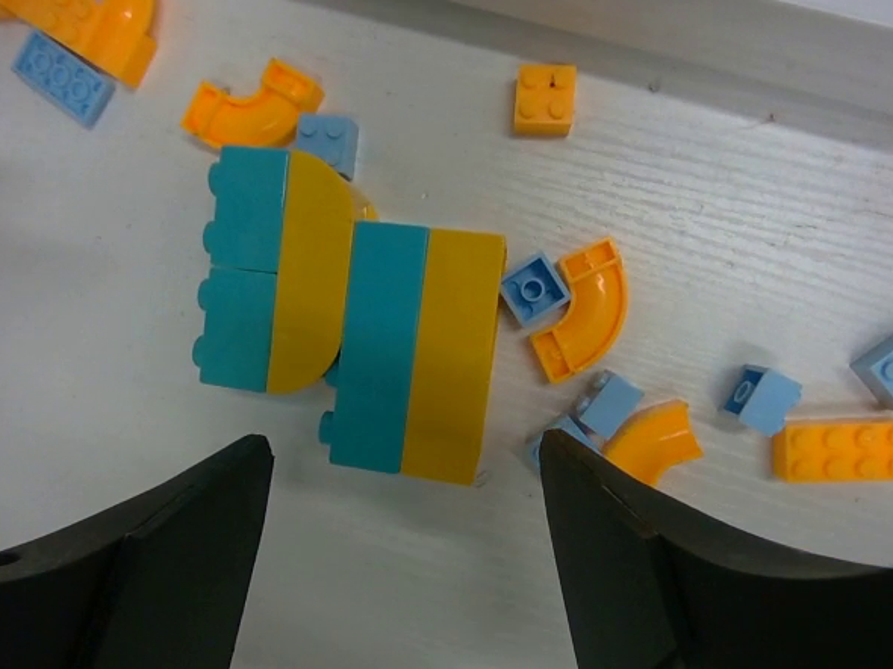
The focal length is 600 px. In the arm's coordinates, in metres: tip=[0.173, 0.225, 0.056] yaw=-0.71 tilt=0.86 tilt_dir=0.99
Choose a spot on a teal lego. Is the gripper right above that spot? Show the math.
Teal lego: pixel (364, 430)
Going straight down, the gripper lands at: (408, 441)
Error right in the image: about -0.012 m
Error up in the image: about 0.003 m
Image right, in the arm's axes = (cos(yaw), sin(yaw)) = (cos(-0.71), sin(-0.71)) = (0.758, -0.652)
Image up, in the arm's axes = (-sin(yaw), cos(yaw)) = (0.652, 0.758)
Move = error right * image right + error up * image up = -0.012 * (0.758, -0.652) + 0.003 * (0.652, 0.758) = (-0.007, 0.010) m
Goal = tip + move = (0.173, 0.225) + (-0.007, 0.010) = (0.166, 0.235) m
Length of the move = sqrt((-0.007)^2 + 0.010^2) = 0.012 m
Lined up (within 0.02 m)? 0.012 < 0.02, so yes
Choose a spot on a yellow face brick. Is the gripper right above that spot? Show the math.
Yellow face brick: pixel (545, 87)
Going straight down, the gripper lands at: (408, 441)
Error right in the image: about 0.036 m
Error up in the image: about 0.094 m
Image right, in the arm's axes = (cos(yaw), sin(yaw)) = (cos(-0.71), sin(-0.71)) = (0.758, -0.652)
Image up, in the arm's axes = (-sin(yaw), cos(yaw)) = (0.652, 0.758)
Move = error right * image right + error up * image up = 0.036 * (0.758, -0.652) + 0.094 * (0.652, 0.758) = (0.089, 0.048) m
Goal = tip + move = (0.173, 0.225) + (0.089, 0.048) = (0.262, 0.273) m
Length of the move = sqrt(0.089^2 + 0.048^2) = 0.101 m
Lined up (within 0.02 m)? 0.101 >= 0.02, so no
